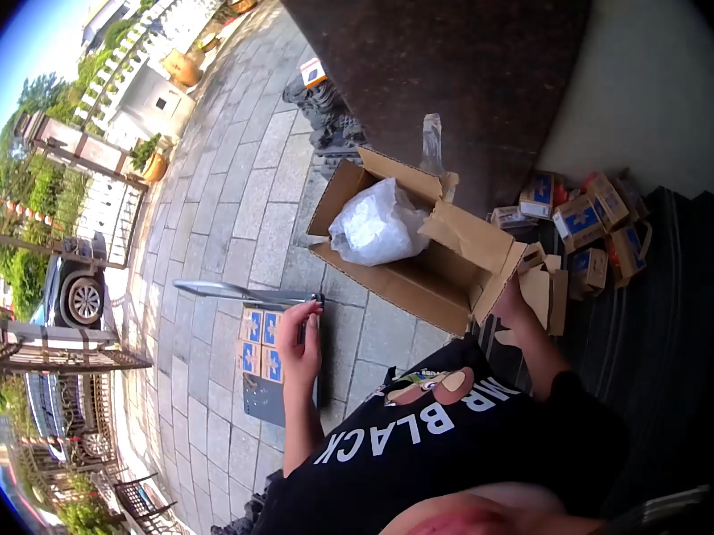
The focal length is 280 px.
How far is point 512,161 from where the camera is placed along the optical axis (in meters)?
0.804

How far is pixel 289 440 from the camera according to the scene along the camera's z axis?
1.303 feet

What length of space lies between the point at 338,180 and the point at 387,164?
6.0 centimetres

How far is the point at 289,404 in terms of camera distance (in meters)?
0.402

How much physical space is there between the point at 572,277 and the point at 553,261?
0.631ft

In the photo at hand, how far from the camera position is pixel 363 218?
0.939 feet

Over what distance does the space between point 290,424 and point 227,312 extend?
1.841 meters

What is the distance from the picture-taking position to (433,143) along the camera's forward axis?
0.842 ft

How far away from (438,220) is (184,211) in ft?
9.475

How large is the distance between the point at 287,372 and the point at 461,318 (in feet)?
0.888

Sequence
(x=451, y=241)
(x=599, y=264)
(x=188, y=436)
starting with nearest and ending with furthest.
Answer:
(x=451, y=241)
(x=599, y=264)
(x=188, y=436)

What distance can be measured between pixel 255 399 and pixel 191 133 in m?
3.058

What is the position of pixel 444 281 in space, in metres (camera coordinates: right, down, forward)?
(0.140, 0.023, 0.425)

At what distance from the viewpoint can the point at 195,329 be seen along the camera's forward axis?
2111 millimetres

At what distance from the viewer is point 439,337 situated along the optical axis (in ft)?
4.667

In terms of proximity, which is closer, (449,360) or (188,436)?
(449,360)

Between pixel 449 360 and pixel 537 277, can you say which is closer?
pixel 449 360

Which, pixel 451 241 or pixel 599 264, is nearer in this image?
pixel 451 241

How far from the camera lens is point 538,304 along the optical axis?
2.919ft

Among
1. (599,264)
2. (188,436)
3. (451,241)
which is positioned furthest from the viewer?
(188,436)

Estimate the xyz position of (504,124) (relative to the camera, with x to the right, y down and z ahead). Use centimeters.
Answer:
(41.4, -40.1, 61.4)

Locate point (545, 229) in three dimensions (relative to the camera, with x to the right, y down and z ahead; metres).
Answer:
(0.899, -0.180, 1.080)

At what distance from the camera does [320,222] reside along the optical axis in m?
0.300
